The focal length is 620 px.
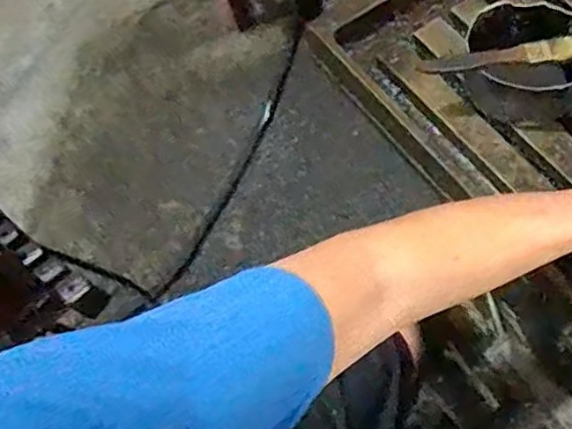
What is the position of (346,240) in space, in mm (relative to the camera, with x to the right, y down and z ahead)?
(36, 15, 354)

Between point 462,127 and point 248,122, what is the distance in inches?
45.13

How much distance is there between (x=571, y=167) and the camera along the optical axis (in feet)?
1.639

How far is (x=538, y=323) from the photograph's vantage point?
0.600 metres

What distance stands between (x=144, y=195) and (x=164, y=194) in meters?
0.046

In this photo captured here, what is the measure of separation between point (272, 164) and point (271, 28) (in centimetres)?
39.4

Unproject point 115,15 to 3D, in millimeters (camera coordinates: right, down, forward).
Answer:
(-467, -571, 1849)

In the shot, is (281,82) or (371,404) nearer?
(371,404)

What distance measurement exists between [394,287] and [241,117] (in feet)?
4.412

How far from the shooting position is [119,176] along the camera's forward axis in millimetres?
1645

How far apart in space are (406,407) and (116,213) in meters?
1.080

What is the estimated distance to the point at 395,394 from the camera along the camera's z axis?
0.676 meters

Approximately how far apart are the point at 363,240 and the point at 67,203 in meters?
1.370

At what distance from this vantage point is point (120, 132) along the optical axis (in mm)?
1696

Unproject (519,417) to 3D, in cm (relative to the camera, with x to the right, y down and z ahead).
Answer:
(23.4, 20.3, 59.6)

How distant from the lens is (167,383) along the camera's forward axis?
26.5cm

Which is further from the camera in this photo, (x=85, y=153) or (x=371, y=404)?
(x=85, y=153)

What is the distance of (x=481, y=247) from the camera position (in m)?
0.362

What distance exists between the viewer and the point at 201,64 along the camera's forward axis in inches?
67.92

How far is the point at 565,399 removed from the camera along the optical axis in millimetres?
587
